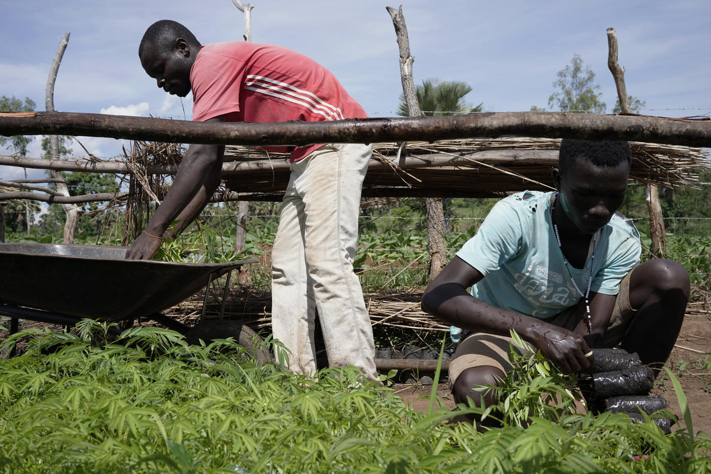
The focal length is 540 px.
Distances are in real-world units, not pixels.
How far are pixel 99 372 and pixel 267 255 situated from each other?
312 inches

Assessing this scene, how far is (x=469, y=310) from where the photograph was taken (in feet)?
6.44

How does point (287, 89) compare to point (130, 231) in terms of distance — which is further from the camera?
point (130, 231)

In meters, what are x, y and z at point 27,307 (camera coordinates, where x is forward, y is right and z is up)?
(3.39, -2.06, -0.44)

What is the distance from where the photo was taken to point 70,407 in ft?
4.10

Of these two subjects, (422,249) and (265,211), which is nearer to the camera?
(422,249)

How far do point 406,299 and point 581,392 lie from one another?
285 cm

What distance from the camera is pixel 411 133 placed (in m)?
1.37

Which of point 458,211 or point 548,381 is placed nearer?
point 548,381

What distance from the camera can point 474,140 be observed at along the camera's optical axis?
3.91 meters

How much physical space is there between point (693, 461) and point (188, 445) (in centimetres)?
100

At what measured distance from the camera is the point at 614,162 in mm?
1929

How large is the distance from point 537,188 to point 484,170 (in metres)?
0.78

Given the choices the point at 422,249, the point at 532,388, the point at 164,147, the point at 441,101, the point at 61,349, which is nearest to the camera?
the point at 532,388

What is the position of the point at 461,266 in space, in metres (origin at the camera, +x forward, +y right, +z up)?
(2.11, 0.42, -0.11)

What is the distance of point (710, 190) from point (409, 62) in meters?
24.3

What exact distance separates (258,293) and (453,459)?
11.9 feet

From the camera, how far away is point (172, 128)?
4.59 ft

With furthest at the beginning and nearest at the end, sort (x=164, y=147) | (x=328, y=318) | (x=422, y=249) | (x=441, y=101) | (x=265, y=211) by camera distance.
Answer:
(x=265, y=211), (x=441, y=101), (x=422, y=249), (x=164, y=147), (x=328, y=318)

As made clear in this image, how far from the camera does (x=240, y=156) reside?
4035 millimetres

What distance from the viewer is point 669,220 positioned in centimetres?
2358

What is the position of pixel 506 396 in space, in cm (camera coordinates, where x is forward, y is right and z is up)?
(180, 50, -53)

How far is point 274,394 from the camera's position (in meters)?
1.44
